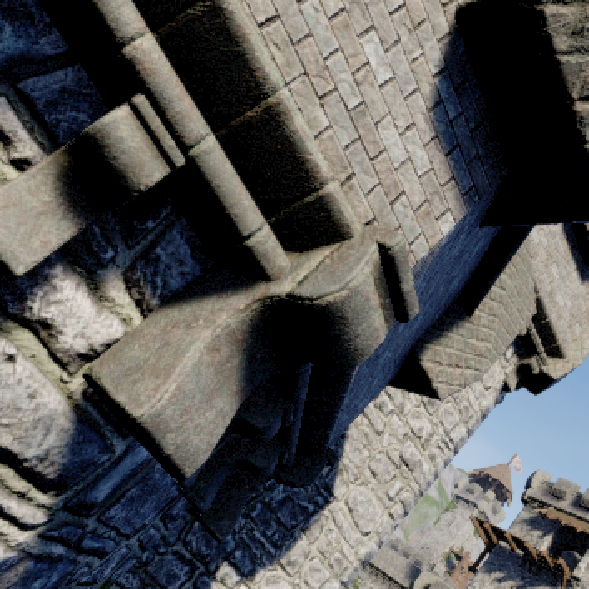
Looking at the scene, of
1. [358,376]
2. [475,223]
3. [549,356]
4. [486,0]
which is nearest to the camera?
[486,0]

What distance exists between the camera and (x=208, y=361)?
7.73 feet

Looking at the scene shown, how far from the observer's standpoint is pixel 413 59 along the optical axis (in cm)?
282

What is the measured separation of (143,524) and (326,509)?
16.7 ft

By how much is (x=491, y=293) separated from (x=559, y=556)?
163 feet

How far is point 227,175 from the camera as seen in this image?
90.1 inches

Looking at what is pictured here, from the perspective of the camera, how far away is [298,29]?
7.93ft

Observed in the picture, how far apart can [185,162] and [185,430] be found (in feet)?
3.76

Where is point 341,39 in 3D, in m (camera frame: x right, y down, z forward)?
(0.21, -1.18, 2.56)

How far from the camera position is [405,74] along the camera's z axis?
2800mm

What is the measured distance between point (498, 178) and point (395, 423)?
21.4 feet

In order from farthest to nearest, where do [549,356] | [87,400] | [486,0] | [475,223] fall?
1. [549,356]
2. [475,223]
3. [486,0]
4. [87,400]

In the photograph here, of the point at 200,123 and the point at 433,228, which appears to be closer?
the point at 200,123

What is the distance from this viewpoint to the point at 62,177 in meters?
2.18

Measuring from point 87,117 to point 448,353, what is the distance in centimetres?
444

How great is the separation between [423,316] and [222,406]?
260 centimetres

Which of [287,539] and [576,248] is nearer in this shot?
[287,539]

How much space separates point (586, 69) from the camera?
2817 millimetres

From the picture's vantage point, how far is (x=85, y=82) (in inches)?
92.5

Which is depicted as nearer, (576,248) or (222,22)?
(222,22)

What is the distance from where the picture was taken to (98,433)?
8.42ft

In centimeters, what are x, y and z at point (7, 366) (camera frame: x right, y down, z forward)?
(-126, 32, 221)

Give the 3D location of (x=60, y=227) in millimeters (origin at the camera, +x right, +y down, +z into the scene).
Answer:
(-994, -281, 2188)
